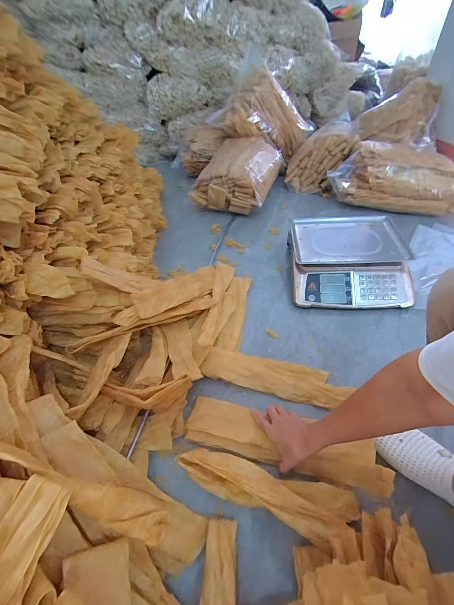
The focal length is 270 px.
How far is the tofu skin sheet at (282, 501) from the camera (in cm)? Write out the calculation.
Opposite edges: (177, 458), (358, 518)
Physical span ≈ 34.4 cm
Apparent span = √((358 − 177)² + (518 − 458)²) = 191 px
Depth = focal length × physical span ÷ apparent span = 270 × 34.4 ÷ 191 = 48.6 cm
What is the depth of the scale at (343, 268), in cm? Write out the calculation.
Opposite edges: (290, 255), (413, 256)
Physical span ≈ 39.2 cm
Apparent span = √((413 − 290)² + (256 − 255)²) = 123 px
Depth = focal length × physical span ÷ apparent span = 270 × 39.2 ÷ 123 = 86.0 cm
